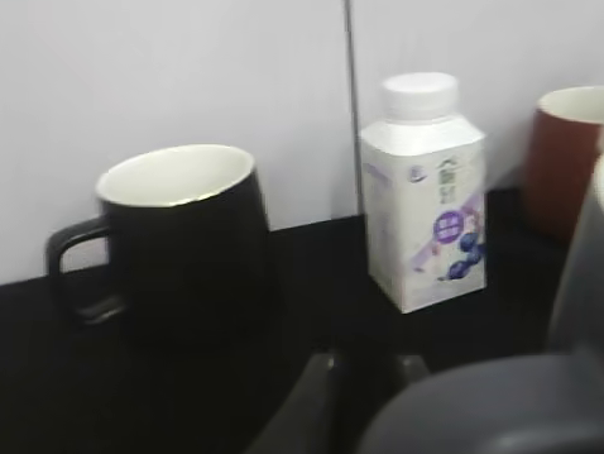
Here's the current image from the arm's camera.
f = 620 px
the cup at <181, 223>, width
107 millimeters

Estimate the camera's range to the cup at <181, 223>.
294 millimeters

